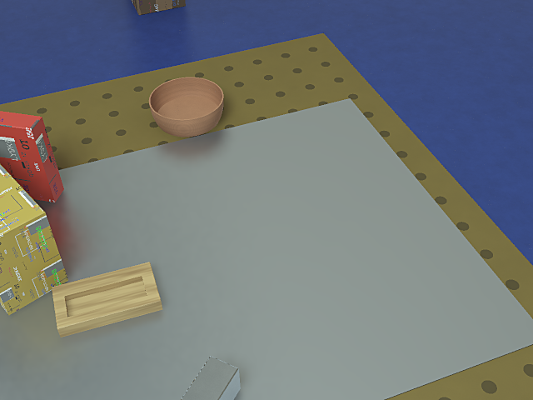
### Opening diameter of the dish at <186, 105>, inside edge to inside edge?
3.2 inches

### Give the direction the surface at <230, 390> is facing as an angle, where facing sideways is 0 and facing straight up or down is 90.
1°

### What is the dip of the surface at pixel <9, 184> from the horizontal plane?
0°

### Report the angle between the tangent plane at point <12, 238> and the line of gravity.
0°

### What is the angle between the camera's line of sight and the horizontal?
43°

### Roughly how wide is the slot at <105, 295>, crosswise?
0.9 inches

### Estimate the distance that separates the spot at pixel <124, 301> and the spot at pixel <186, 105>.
11.5 inches

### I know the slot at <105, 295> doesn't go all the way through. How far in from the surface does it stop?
0.3 inches

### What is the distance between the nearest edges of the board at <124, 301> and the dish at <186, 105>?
7.5 inches

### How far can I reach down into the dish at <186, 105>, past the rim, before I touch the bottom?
0.9 inches

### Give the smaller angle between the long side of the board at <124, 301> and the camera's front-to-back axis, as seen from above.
72°

